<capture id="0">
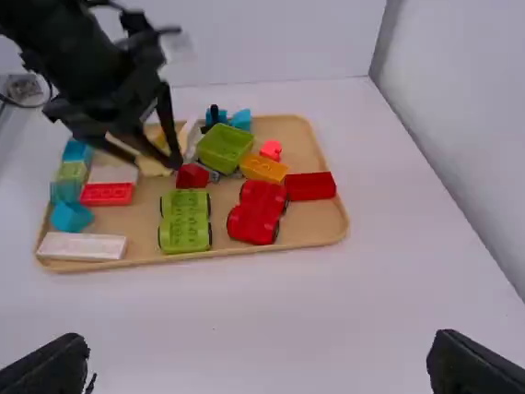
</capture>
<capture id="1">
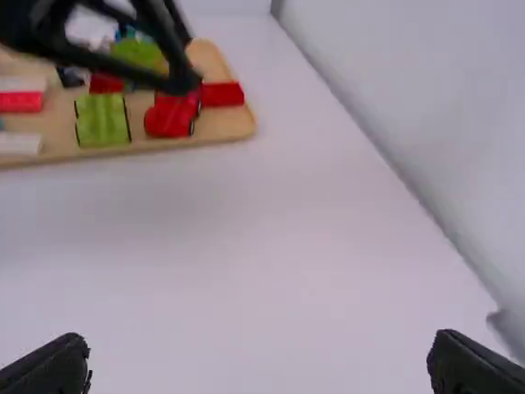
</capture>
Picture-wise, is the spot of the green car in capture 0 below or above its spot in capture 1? Below
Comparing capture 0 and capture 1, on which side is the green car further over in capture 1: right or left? Left
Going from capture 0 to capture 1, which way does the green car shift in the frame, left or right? Left
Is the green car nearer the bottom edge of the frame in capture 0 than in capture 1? Yes
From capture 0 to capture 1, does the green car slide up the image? Yes
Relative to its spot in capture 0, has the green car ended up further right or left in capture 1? Left
